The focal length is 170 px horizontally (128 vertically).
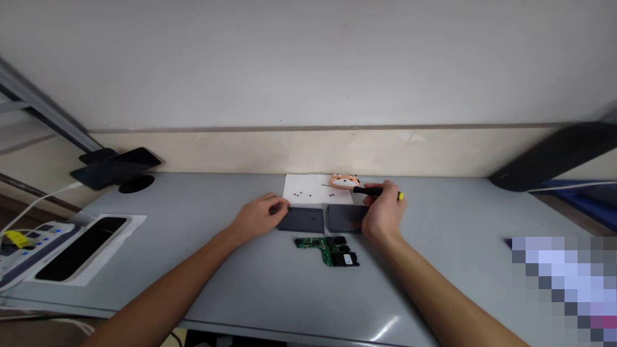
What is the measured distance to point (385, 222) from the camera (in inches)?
11.16

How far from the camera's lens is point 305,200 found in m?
0.416

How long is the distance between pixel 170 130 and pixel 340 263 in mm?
515

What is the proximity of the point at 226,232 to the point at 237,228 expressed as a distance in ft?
0.072

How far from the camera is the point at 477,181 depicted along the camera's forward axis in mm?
512

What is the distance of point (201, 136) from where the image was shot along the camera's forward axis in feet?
1.220

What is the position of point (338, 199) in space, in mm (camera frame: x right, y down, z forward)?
(70, 83, 426)

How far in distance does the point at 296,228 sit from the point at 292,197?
0.098 m

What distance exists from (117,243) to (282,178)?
1.320 feet

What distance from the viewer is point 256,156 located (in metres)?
0.422

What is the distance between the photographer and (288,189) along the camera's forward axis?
44.1cm

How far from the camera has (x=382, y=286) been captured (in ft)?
0.924

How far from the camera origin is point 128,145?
15.08 inches

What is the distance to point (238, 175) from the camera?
0.484 metres

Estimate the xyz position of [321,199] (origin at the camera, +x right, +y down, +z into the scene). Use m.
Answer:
(0.030, 0.083, 0.421)

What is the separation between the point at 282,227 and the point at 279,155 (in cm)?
22.2

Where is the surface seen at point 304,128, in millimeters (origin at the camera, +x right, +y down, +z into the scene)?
(-10, -132, 375)
